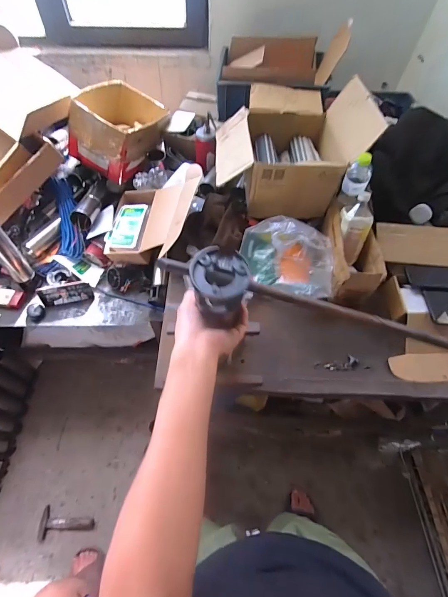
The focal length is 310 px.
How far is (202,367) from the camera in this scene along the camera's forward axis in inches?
14.78

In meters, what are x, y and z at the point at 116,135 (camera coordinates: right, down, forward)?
(-0.359, -0.543, 1.029)

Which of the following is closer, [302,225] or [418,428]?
[302,225]

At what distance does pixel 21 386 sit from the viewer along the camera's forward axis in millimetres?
1463

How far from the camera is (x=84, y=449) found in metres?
1.414

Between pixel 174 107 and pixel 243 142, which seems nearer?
pixel 243 142

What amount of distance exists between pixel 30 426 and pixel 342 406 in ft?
4.553

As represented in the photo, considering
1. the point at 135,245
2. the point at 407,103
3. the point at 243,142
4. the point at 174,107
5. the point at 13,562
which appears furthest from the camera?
the point at 174,107

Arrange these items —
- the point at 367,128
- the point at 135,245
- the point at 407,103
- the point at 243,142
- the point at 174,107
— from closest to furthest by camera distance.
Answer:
the point at 367,128
the point at 243,142
the point at 135,245
the point at 407,103
the point at 174,107

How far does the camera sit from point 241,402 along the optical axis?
1358mm

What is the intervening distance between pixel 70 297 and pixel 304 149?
0.927 metres

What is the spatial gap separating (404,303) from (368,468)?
0.930 m

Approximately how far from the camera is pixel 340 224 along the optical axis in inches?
35.94

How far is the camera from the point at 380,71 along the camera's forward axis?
147.1 cm

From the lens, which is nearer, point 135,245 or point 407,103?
point 135,245

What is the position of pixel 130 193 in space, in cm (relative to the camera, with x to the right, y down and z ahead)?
(-33.6, -37.8, 111.8)

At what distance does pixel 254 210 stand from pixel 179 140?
46.8 cm

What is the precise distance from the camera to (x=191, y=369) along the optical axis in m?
0.373

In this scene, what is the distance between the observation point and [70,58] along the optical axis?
137.3 centimetres

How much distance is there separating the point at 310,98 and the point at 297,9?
2.204 ft

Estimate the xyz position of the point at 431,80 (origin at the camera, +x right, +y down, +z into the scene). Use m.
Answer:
(0.867, -0.912, 1.297)

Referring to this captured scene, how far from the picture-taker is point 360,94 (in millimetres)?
890

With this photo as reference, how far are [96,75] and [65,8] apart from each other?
0.237m
